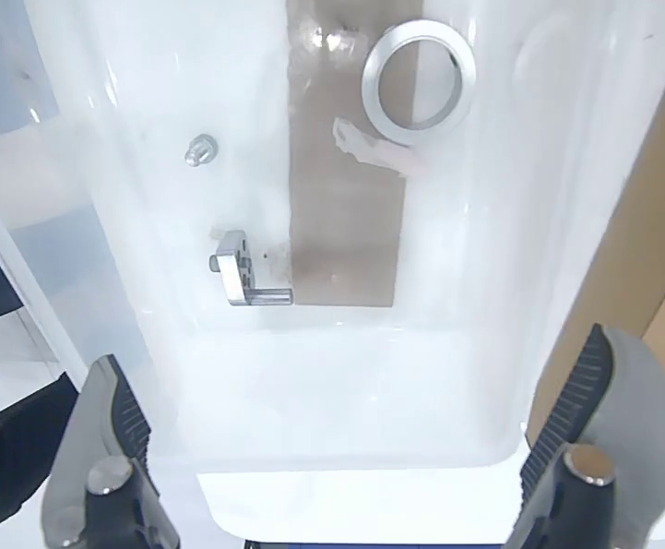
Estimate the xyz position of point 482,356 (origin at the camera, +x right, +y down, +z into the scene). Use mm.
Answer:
(106, 55, 298)

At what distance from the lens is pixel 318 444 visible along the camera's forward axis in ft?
0.733

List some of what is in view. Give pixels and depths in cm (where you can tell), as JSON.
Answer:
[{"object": "brown strip", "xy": [354, 168], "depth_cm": 23.2}, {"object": "metal ring", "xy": [374, 85]}, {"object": "small round fastener", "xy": [198, 148], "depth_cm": 21.7}, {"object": "grey bracket", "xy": [243, 280], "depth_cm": 24.4}, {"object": "clear tray", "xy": [3, 94]}]

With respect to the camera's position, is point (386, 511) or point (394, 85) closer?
point (394, 85)

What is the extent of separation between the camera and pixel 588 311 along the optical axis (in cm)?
26.0

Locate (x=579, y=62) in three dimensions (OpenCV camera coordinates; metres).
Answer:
(0.112, -0.095, 0.207)

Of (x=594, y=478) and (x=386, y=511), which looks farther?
(x=386, y=511)

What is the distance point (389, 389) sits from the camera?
12.39 inches

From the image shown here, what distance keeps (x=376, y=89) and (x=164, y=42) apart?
0.096 metres

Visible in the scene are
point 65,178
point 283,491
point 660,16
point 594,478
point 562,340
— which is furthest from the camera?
point 283,491

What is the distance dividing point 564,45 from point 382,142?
0.088m

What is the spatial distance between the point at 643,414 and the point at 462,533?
426mm

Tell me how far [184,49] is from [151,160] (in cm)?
5.5

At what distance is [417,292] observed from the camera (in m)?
0.270

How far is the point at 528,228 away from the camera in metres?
0.249

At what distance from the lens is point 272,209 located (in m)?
0.244

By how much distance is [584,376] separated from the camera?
0.096 m

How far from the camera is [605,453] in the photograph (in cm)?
7.7
